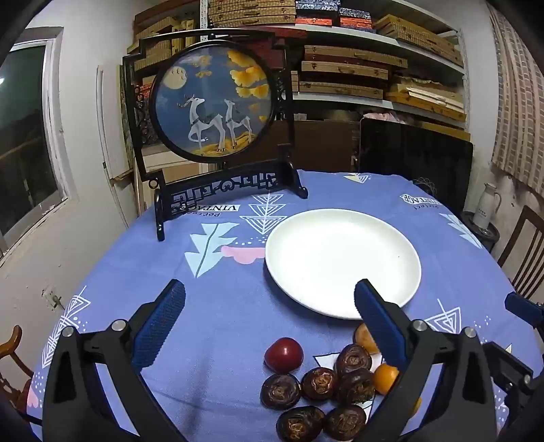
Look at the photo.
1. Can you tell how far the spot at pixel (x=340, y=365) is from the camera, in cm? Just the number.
17.4
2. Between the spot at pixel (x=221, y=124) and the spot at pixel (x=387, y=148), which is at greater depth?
spot at pixel (x=387, y=148)
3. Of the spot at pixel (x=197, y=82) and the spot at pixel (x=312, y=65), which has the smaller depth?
spot at pixel (x=197, y=82)
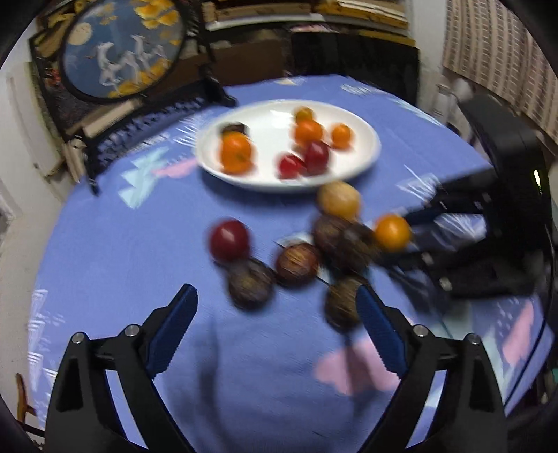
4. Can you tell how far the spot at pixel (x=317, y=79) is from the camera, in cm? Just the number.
56.3
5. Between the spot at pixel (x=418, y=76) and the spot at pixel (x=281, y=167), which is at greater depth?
spot at pixel (x=418, y=76)
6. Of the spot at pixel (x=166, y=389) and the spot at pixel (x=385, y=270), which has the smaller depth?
spot at pixel (x=166, y=389)
